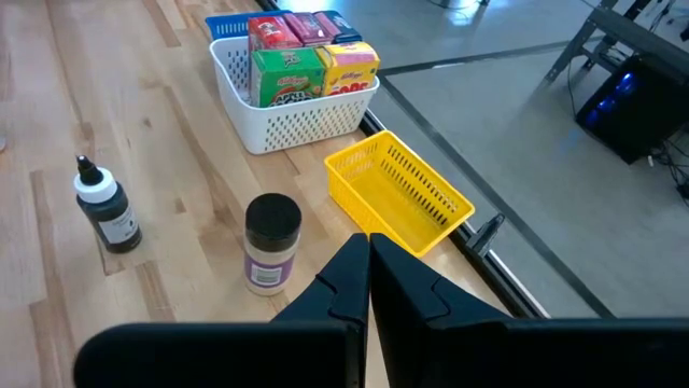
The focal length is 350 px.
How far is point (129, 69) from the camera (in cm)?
50.8
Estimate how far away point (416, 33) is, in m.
2.656
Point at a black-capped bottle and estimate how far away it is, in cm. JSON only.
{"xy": [101, 197], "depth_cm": 28.0}
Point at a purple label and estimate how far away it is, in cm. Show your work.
Position in the image: (266, 275)
Opposite edges: (245, 270), (289, 271)
Size in pixels = sqrt((289 - 245)^2 + (271 - 270)^2) = 44 px
Physical size ≈ 4.1 cm
Depth = focal length * physical size / size in pixels = 350 * 4.1 / 44 = 32.6 cm
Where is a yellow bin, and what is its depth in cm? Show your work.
Position in the image: (403, 204)
Opposite edges: (343, 150), (441, 238)
Size in pixels = sqrt((441 - 343)^2 + (238 - 150)^2) = 132 px
Physical size ≈ 16.0 cm
Depth = focal length * physical size / size in pixels = 350 * 16.0 / 132 = 42.4 cm
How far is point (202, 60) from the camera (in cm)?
55.7
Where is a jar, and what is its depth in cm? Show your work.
Position in the image: (273, 213)
Opposite edges: (244, 242), (297, 245)
Size in pixels = sqrt((297 - 244)^2 + (245 - 242)^2) = 53 px
Physical size ≈ 4.4 cm
Depth = focal length * physical size / size in pixels = 350 * 4.4 / 53 = 29.1 cm
